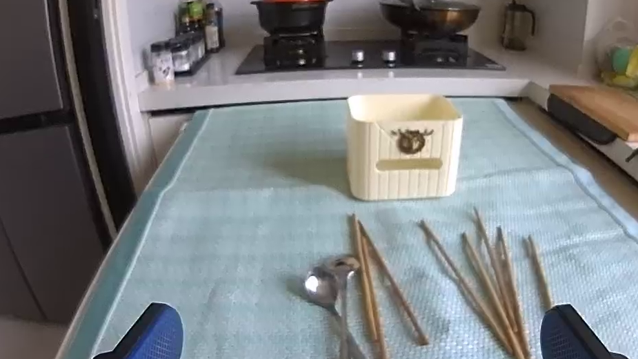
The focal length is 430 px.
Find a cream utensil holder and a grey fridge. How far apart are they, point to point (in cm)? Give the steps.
Cream utensil holder: pixel (403, 138), depth: about 58.3 cm
Grey fridge: pixel (9, 45), depth: about 78.0 cm
Difference in the image plane: about 101.3 cm
Depth difference = 78.0 - 58.3 = 19.7 cm
Total distance = sqrt(difference in the image plane^2 + depth difference^2) = sqrt(101.3^2 + 19.7^2) = 103.2 cm
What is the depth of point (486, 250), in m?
0.525
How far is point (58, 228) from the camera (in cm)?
103.8
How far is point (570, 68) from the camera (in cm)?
119.1
